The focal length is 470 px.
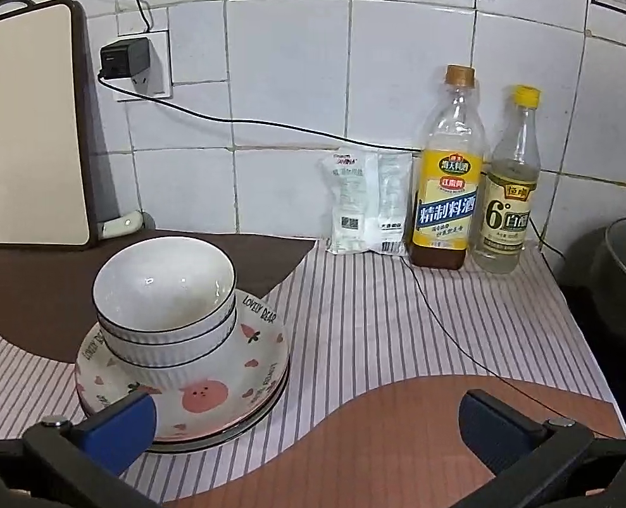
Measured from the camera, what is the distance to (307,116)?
0.588 metres

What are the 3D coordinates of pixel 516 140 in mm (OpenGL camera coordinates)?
(249, 143, -530)

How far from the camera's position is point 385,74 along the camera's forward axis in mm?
550

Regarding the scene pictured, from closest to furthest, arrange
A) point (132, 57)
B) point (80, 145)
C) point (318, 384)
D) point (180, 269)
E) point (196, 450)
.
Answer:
1. point (196, 450)
2. point (180, 269)
3. point (318, 384)
4. point (132, 57)
5. point (80, 145)

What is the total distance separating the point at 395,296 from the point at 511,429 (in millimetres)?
460

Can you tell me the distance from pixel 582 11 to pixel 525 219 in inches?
11.49

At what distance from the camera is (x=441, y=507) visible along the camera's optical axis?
323 mm

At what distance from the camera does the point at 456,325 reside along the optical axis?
1.685 feet

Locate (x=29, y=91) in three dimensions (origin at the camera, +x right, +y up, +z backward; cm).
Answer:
(-39.5, 23.6, -54.7)

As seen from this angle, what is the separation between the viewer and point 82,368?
381mm

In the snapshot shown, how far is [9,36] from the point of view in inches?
20.19

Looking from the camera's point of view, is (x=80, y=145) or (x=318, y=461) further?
(x=80, y=145)

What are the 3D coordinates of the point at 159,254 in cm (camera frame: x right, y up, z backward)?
(-13.4, 0.1, -39.7)

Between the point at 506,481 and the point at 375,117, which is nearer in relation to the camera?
the point at 506,481

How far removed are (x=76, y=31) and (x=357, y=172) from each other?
423 mm

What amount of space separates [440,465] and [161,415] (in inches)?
9.46

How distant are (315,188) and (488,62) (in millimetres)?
287

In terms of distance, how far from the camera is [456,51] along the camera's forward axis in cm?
52.4

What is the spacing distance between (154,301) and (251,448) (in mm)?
150

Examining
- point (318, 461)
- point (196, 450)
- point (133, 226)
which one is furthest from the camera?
point (133, 226)

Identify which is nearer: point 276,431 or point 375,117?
point 276,431

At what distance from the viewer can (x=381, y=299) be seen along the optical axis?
552 mm

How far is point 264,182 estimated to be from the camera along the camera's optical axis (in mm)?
643
